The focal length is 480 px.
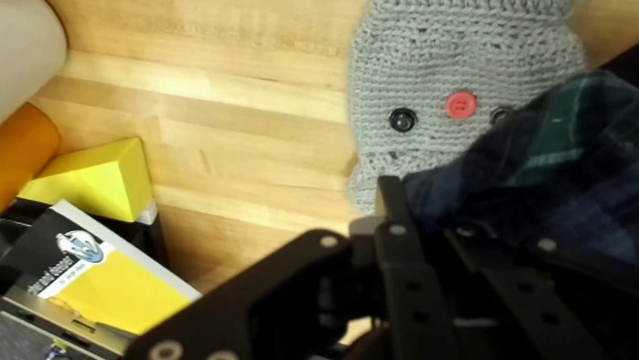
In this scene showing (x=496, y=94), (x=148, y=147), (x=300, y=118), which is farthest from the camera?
(x=148, y=147)

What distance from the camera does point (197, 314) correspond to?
0.09 meters

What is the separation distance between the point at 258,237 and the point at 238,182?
0.07m

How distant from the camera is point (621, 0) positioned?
25.4 cm

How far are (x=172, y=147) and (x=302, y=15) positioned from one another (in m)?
0.18

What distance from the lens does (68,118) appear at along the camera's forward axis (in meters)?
0.42

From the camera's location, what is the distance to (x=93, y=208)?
43.5 cm

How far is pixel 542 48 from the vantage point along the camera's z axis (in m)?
0.27

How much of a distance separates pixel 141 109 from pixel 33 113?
105 millimetres

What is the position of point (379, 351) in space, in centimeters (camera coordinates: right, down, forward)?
(1.1, 3.1, 8.8)

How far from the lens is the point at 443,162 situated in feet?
1.09

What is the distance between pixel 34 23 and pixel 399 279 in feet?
1.09

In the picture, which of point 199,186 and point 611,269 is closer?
point 611,269

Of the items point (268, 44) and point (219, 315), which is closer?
point (219, 315)

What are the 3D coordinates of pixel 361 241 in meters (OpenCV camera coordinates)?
(0.011, 0.017, 0.130)

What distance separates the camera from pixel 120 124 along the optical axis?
1.351 ft

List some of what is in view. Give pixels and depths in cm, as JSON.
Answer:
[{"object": "book", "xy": [125, 289], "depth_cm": 45.4}, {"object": "pale cup", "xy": [2, 41], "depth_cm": 29.9}, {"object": "orange cup", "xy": [8, 152], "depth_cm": 38.9}, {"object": "yellow box", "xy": [93, 180], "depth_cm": 40.9}]

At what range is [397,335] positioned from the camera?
82 millimetres
